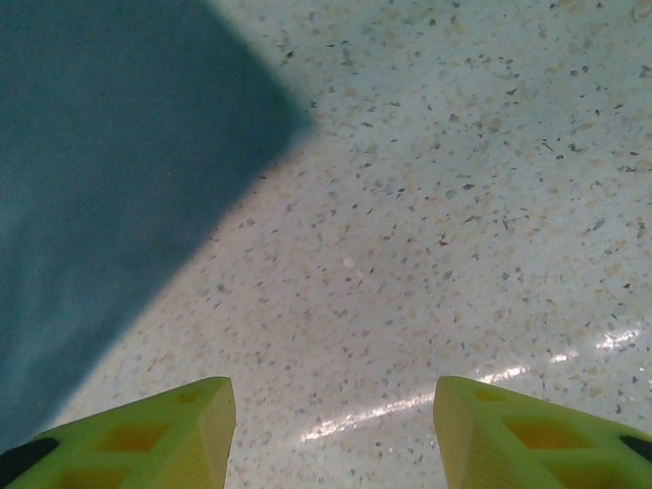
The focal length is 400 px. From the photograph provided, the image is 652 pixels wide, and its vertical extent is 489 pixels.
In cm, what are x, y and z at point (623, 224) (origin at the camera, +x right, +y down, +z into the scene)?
(9.9, -0.8, 13.2)

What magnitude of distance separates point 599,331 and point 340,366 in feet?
0.328

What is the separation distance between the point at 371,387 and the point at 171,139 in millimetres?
138

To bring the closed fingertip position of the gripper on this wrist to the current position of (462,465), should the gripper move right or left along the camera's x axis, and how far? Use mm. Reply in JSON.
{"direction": "right", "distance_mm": 25}

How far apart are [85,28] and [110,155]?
0.054 m

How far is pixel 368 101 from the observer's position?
146mm

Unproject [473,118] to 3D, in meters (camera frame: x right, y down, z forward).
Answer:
(0.050, -0.045, 0.138)

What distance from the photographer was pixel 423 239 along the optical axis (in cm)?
15.2

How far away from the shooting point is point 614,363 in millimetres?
143

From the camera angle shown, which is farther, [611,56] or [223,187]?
[223,187]

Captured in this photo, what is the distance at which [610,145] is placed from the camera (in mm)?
128

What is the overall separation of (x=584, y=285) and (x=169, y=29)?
186mm

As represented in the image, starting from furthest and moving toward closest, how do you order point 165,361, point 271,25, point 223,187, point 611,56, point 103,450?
point 165,361 > point 223,187 > point 271,25 > point 611,56 > point 103,450

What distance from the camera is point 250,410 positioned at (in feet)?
0.634

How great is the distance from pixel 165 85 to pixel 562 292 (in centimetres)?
17.6

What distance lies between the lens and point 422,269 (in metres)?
0.155

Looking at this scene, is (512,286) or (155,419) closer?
(155,419)

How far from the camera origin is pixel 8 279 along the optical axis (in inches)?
8.53

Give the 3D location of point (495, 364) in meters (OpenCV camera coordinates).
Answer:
(0.066, 0.045, 0.155)

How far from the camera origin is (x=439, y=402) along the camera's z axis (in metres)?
0.089

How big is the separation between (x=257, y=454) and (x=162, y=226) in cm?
12.2

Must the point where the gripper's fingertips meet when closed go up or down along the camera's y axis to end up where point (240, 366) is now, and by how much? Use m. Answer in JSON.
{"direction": "down", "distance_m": 0.021}

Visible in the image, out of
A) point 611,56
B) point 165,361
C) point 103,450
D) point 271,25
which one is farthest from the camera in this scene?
point 165,361

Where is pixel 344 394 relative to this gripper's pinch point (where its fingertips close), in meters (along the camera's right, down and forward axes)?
(0.006, 0.030, 0.084)

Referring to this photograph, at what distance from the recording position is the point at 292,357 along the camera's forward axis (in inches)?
7.08

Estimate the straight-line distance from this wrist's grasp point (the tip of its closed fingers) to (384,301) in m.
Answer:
0.073

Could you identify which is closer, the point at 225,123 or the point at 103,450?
the point at 103,450
